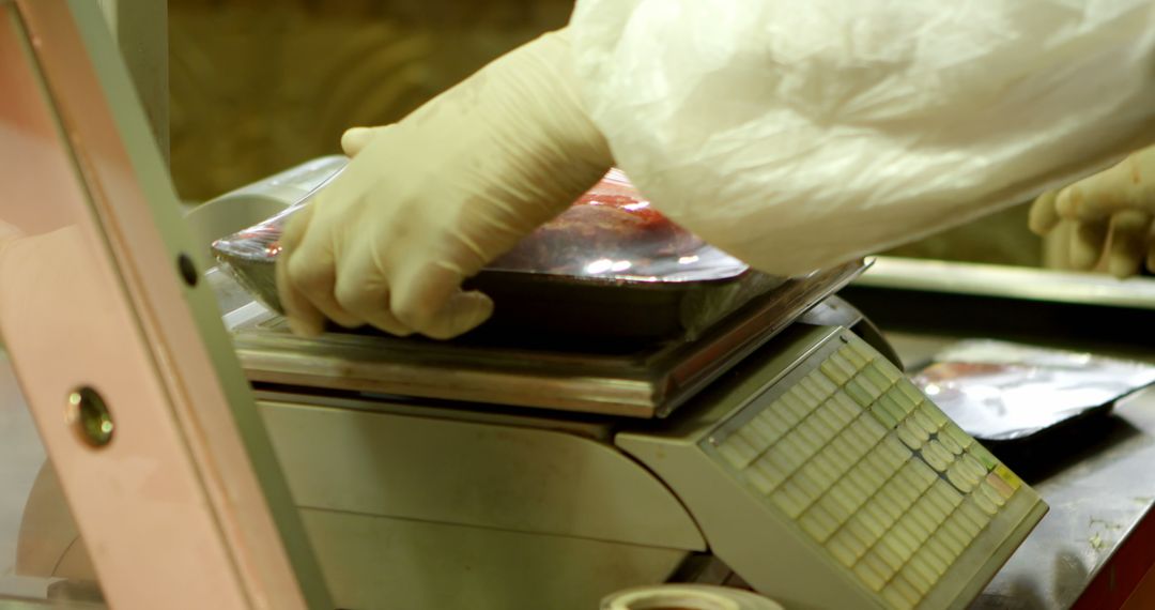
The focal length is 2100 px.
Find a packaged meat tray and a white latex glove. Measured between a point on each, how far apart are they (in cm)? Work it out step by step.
Packaged meat tray: at (568, 272), depth ≈ 104.8 cm
White latex glove: at (442, 199), depth ≈ 99.9 cm
Difference across the image ≈ 6.9 cm
Depth difference = 104.8 − 99.9 = 4.9 cm
Total distance = √(difference across the image² + depth difference²) = √(6.9² + 4.9²) = 8.5 cm
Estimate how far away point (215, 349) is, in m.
0.885
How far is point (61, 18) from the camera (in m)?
0.864
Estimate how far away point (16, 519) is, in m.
1.075
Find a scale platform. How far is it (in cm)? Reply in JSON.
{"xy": [527, 363], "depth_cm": 104.3}
